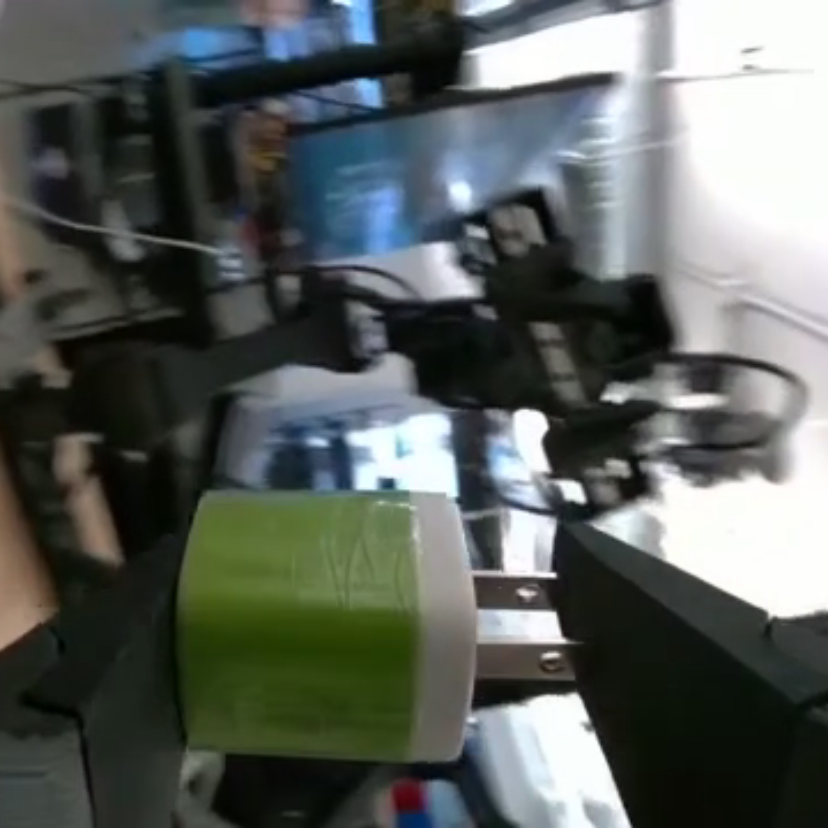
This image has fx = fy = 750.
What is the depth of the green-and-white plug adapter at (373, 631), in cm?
9.0
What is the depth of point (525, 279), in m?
0.396
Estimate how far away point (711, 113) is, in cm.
362.3
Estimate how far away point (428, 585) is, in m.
0.085
